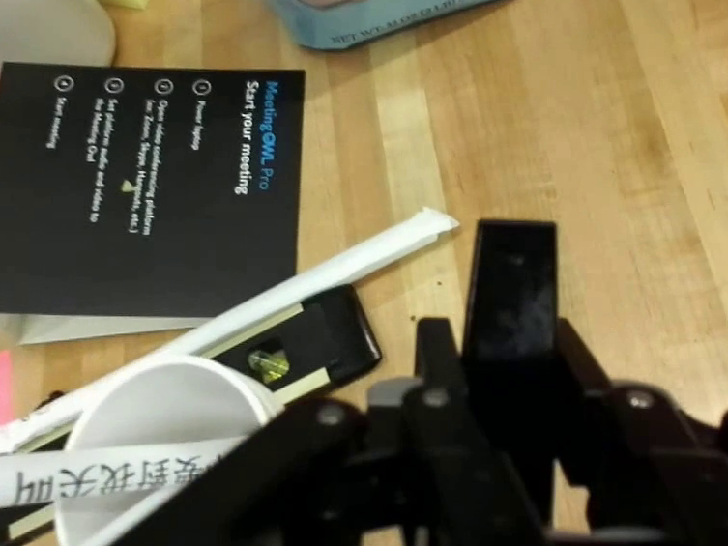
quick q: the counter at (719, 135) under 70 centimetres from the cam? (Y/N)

Y

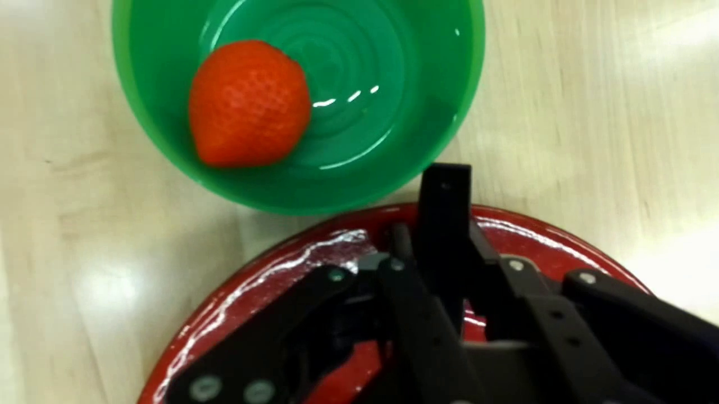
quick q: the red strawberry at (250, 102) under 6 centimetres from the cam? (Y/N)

N

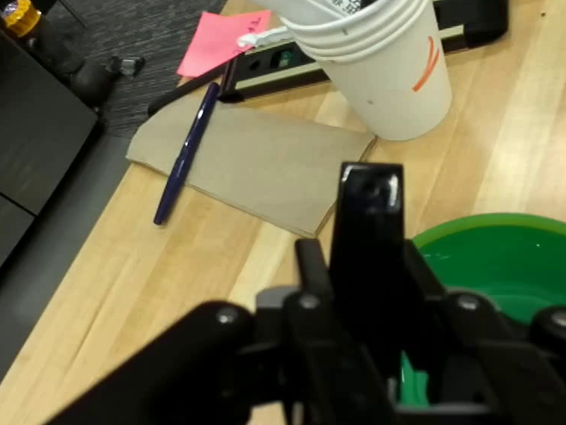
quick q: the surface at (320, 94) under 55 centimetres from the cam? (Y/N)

Y

